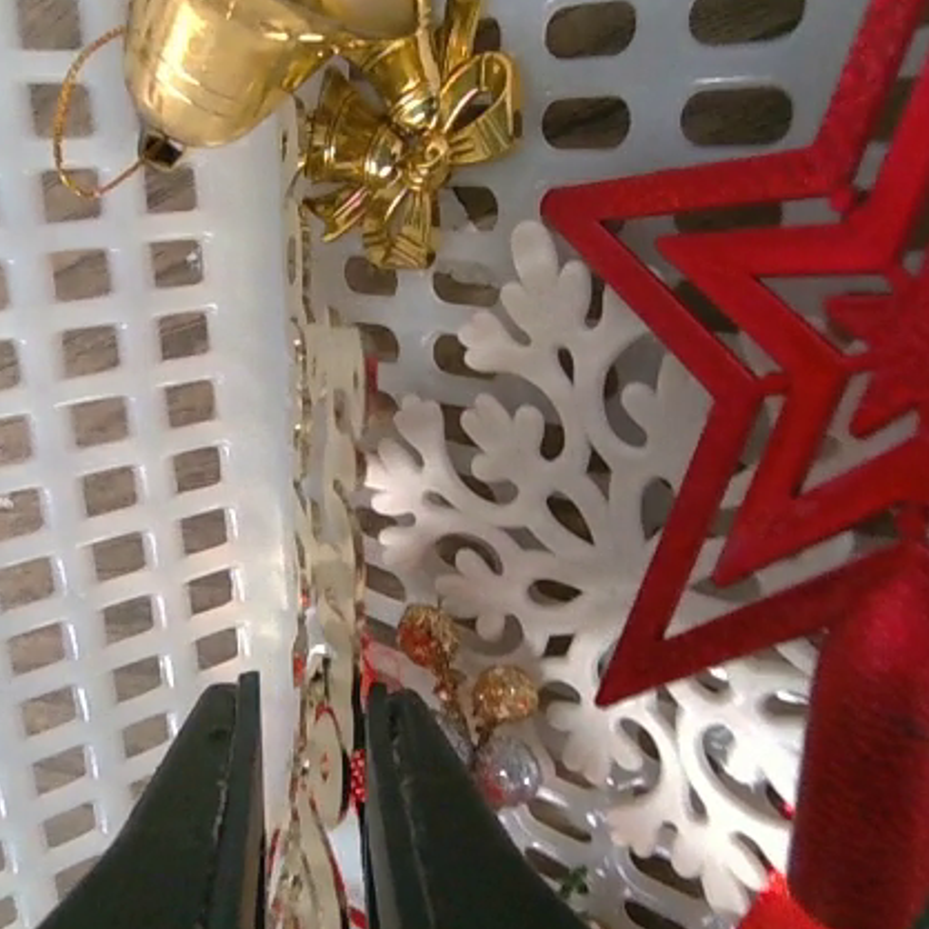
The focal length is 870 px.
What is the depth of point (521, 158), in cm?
10.1
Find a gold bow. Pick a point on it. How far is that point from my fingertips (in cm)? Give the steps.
Where the fingertips would meet: pixel (352, 742), depth ~ 9.5 cm
Gold bow: pixel (447, 96), depth ~ 9.7 cm
Forward = object depth - fingertip depth = 9.7 - 9.5 = 0.2 cm
Right of the fingertips ~ 1.1 cm
Down from the fingertips ~ -7.2 cm
Total distance = sqrt(forward**2 + right**2 + down**2) = sqrt(0.2**2 + 1.1**2 + (-7.2)**2) = 7.3 cm
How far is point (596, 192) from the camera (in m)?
0.09
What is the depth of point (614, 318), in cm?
9.5
